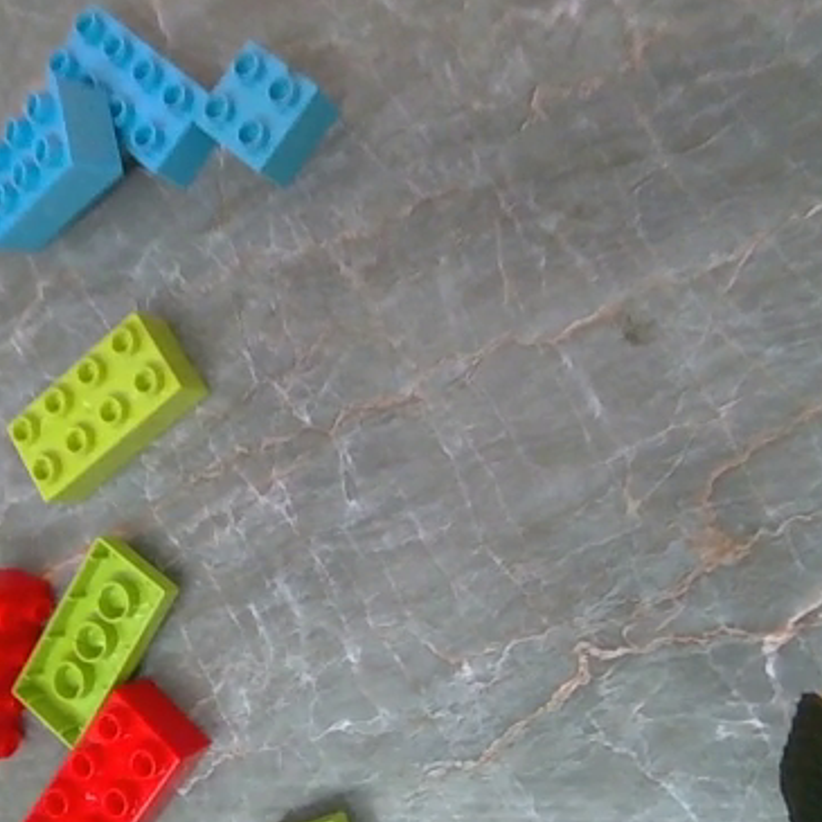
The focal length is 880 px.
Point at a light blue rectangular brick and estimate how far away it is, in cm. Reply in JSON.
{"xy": [154, 100], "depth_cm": 29.1}
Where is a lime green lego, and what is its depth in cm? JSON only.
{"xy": [136, 381], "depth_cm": 28.0}
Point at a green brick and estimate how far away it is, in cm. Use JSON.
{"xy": [109, 613], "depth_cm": 29.1}
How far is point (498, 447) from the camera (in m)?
0.259
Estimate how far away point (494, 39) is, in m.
0.270
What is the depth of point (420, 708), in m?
0.260
